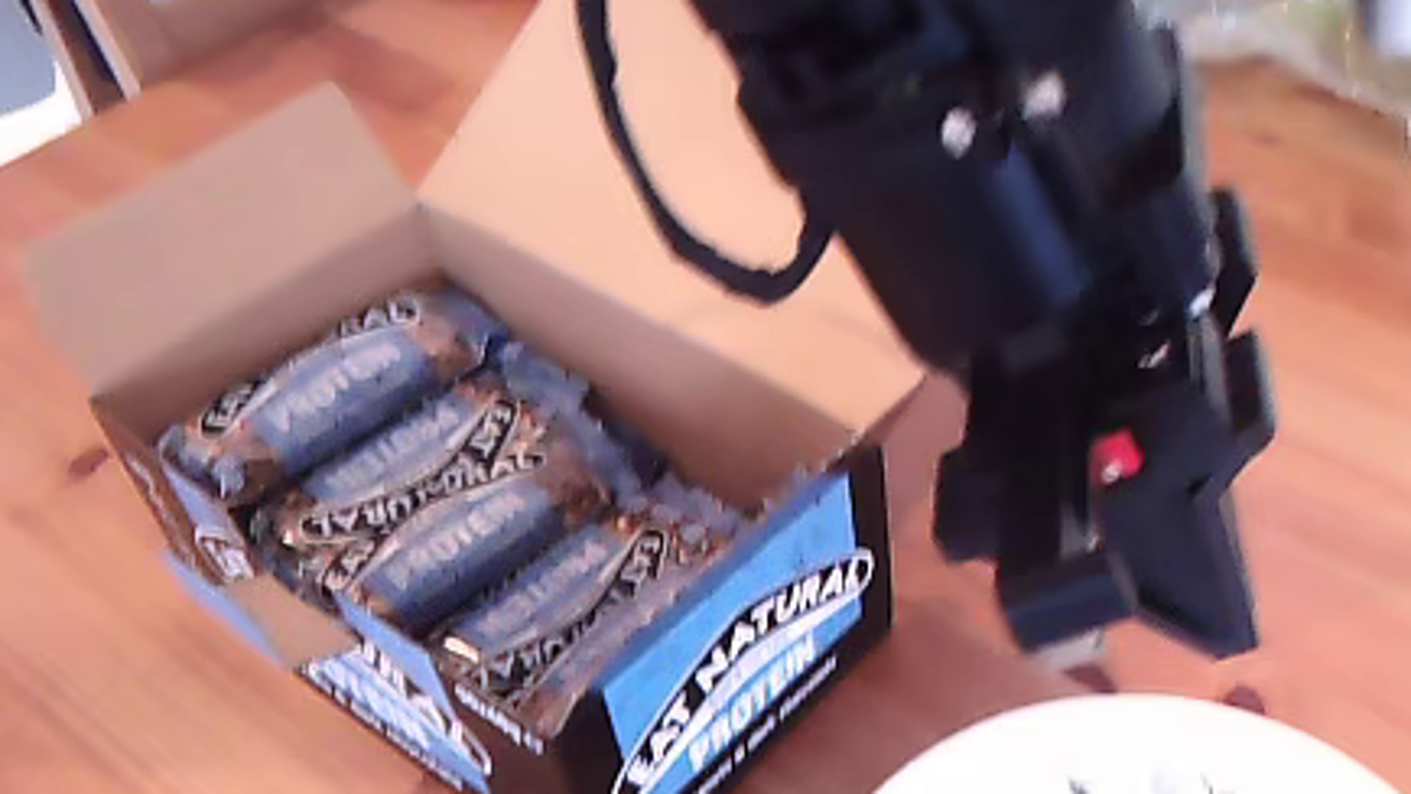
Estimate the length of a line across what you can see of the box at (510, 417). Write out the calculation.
Actual span ~ 29.3 cm
Endpoints: (231, 137), (801, 708)
Apparent span = sqrt((801 - 231)**2 + (708 - 137)**2) = 807 px
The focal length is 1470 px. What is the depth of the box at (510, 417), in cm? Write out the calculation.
Depth = focal length * actual span / apparent span = 1470 * 29.3 / 807 = 53.4 cm
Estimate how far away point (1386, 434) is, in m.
0.577
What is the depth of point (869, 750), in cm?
48.7
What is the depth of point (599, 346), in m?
0.544
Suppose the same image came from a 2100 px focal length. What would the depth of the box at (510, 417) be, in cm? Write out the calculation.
Depth = focal length * actual span / apparent span = 2100 * 29.3 / 807 = 76.2 cm
